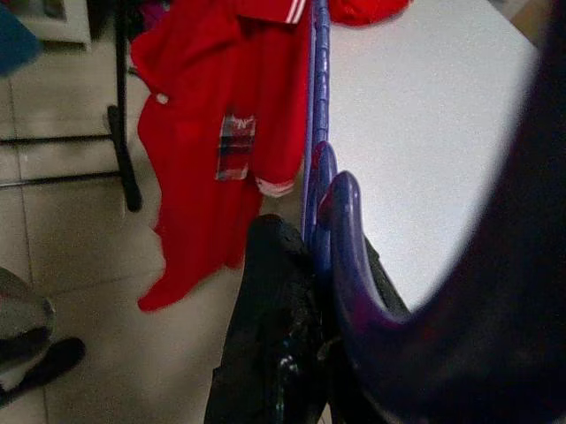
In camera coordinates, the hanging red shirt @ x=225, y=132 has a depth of 40.3 cm.
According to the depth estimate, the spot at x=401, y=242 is 28.0 cm from the camera.
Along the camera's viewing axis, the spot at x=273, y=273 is 6.7 cm out.
